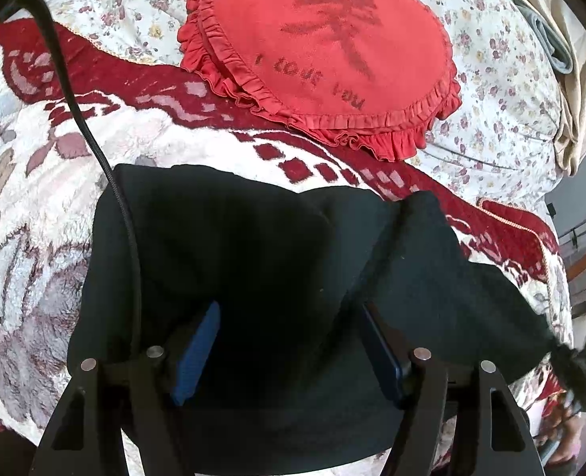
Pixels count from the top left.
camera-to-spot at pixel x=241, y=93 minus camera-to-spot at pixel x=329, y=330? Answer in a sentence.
The spot at pixel x=241, y=93 is farther from the camera than the spot at pixel x=329, y=330 by 10.0cm.
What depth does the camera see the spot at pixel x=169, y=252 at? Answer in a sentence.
The spot at pixel x=169, y=252 appears at a camera distance of 11.7cm.
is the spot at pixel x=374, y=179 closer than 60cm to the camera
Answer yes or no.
Yes.
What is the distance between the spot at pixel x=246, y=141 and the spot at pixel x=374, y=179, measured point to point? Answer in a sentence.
From the spot at pixel x=246, y=141 to the spot at pixel x=374, y=179 it is 14.9cm.
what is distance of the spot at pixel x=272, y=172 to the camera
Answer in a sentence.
The spot at pixel x=272, y=172 has a depth from the camera of 19.8cm.
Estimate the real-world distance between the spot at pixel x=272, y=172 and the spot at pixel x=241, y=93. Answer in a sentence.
The Euclidean distance from the spot at pixel x=272, y=172 to the spot at pixel x=241, y=93 measures 11.2cm.
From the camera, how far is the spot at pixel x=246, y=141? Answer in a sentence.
The range from the camera to the spot at pixel x=246, y=141 is 20.6cm.
